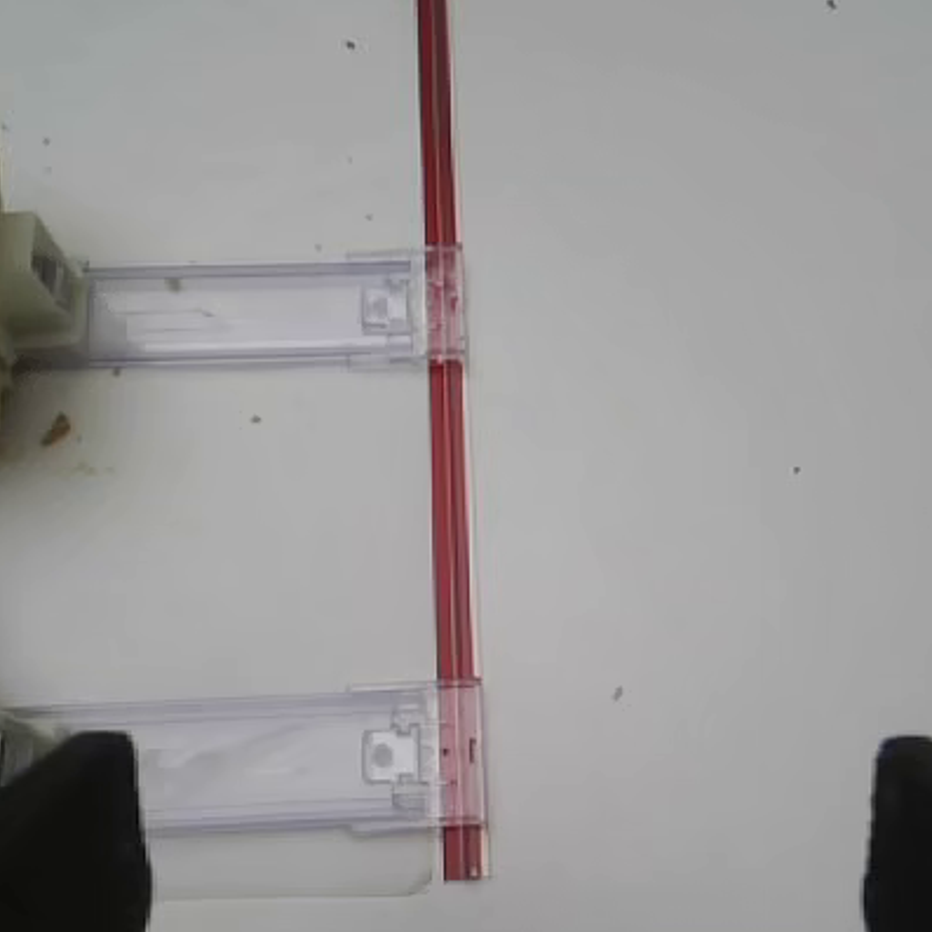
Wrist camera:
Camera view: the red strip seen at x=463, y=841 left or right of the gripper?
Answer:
left
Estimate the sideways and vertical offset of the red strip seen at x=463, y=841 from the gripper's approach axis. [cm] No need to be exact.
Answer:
left 1 cm and down 12 cm
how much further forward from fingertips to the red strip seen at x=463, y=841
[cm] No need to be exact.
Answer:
15 cm
